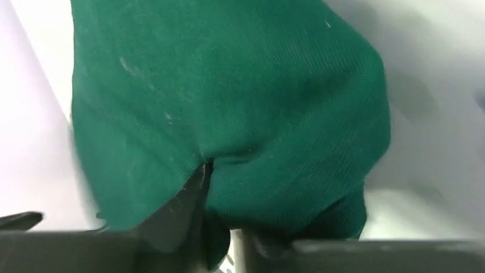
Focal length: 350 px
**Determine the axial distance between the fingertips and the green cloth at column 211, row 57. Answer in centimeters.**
1.5 centimeters

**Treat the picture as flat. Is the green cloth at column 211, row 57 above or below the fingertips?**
above

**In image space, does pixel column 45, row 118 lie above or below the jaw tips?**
above

